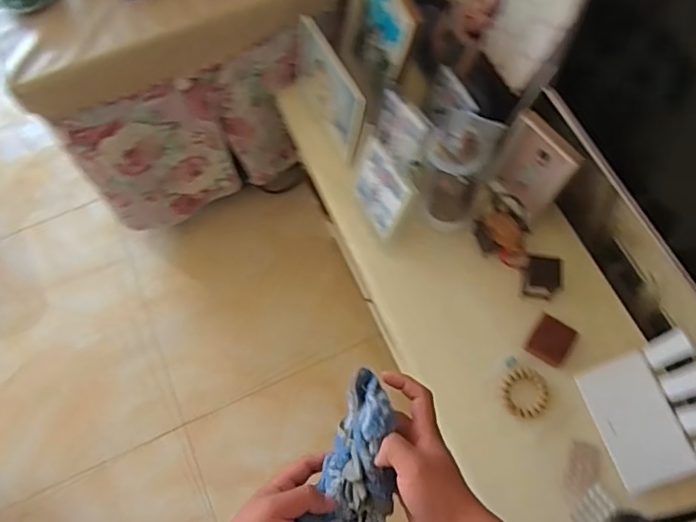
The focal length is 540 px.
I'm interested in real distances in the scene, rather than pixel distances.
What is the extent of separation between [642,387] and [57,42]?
1.355 m

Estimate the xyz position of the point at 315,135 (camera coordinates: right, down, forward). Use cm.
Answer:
(-7.4, -29.0, 127.6)

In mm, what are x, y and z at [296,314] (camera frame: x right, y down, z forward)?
(-152, 166, 1664)

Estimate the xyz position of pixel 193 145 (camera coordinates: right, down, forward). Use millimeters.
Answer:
(-400, -302, 1462)

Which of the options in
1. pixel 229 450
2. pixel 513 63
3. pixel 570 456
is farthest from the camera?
pixel 229 450

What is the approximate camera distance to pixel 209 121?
4.537 ft

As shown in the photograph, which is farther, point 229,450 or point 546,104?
point 229,450

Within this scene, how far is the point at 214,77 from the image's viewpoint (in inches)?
50.23

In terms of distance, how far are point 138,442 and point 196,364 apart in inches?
9.79

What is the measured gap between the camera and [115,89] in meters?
1.209

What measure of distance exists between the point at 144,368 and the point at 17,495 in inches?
19.43

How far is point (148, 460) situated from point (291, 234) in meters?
0.764

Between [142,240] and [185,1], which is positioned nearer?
[185,1]

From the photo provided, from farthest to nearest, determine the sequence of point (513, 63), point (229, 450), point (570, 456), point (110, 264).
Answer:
point (110, 264)
point (229, 450)
point (513, 63)
point (570, 456)

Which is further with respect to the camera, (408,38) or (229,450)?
(229,450)

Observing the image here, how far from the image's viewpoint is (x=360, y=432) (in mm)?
501

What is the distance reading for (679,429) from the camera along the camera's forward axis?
0.943m

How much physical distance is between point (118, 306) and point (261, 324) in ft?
1.398

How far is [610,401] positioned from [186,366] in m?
1.125

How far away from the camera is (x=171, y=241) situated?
174.8cm

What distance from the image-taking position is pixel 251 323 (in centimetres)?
167.2

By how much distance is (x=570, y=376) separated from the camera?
1015mm

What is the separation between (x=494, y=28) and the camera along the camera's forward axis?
1110 millimetres
